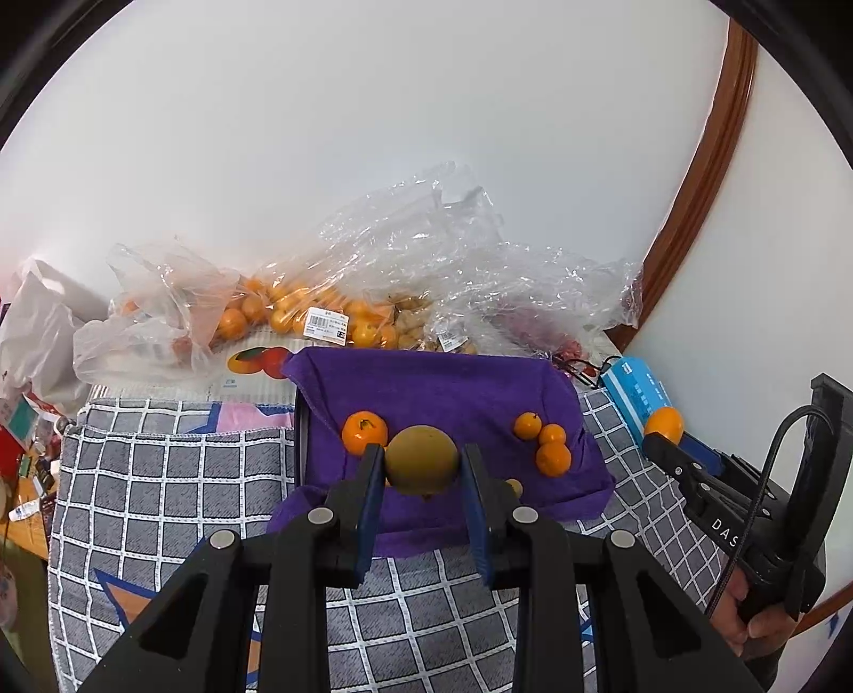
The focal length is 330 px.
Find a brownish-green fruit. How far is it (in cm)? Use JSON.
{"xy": [420, 458], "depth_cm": 11.0}
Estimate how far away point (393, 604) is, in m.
0.216
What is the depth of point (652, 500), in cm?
33.3
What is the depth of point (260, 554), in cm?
6.5
